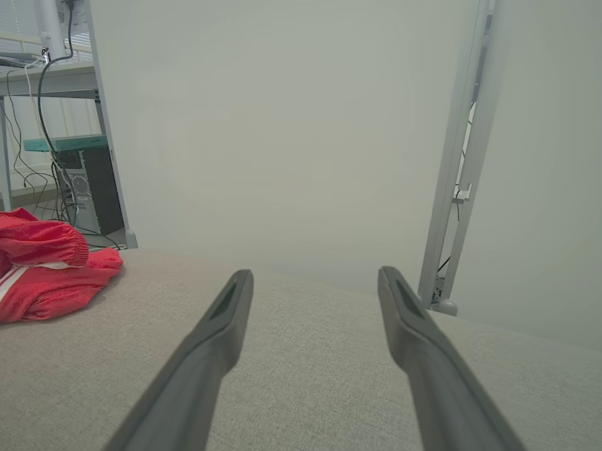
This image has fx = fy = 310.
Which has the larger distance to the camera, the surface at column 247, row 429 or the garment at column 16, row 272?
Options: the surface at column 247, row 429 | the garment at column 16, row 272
the garment at column 16, row 272
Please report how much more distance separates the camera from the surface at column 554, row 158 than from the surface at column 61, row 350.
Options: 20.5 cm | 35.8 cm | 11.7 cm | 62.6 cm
20.5 cm
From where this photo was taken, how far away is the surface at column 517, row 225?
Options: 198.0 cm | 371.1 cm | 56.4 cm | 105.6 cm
56.4 cm
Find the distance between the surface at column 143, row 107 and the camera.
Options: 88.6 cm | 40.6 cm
88.6 cm
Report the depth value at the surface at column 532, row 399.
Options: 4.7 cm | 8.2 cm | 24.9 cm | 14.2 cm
24.9 cm
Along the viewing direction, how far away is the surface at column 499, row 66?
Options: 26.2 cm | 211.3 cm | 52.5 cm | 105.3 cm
52.5 cm
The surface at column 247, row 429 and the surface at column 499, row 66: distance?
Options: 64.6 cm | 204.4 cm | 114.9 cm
64.6 cm
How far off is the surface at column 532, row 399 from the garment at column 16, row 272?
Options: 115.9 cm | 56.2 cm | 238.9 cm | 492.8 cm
56.2 cm
